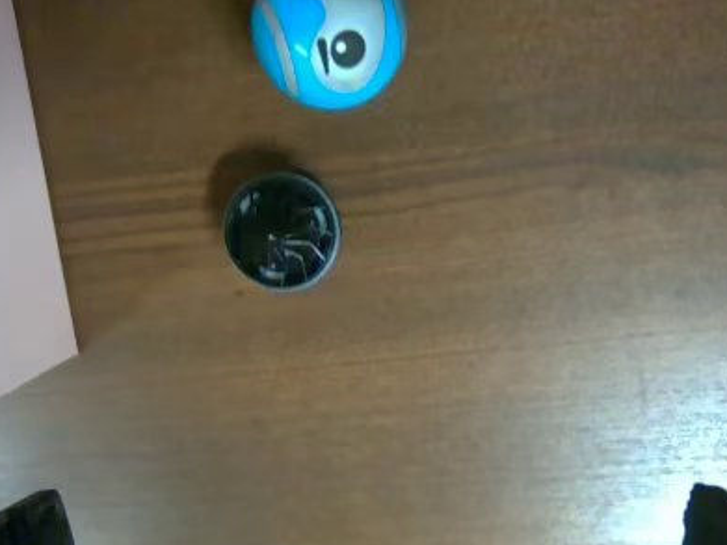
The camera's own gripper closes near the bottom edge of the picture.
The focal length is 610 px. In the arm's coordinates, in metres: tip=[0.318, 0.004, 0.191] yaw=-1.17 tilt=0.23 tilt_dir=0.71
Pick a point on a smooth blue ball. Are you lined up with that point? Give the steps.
Smooth blue ball: at (326, 19)
Spot straight below the gripper: (393, 290)
Error right in the picture ≈ -0.023 m
Error up in the picture ≈ 0.107 m
Picture right, in the arm's axes = (cos(yaw), sin(yaw)) = (cos(-1.17), sin(-1.17)) = (0.390, -0.921)
Picture up, in the arm's axes = (-sin(yaw), cos(yaw)) = (0.921, 0.390)
Move = error right · picture right + error up · picture up = -0.023 · (0.390, -0.921) + 0.107 · (0.921, 0.390) = (0.090, 0.063) m
Target = tip + move = (0.318, 0.004) + (0.090, 0.063) = (0.408, 0.067) m
Length of the move = √(0.090² + 0.063²) = 0.110 m
Lined up (within 0.02 m)? 0.110 ≥ 0.02, so no
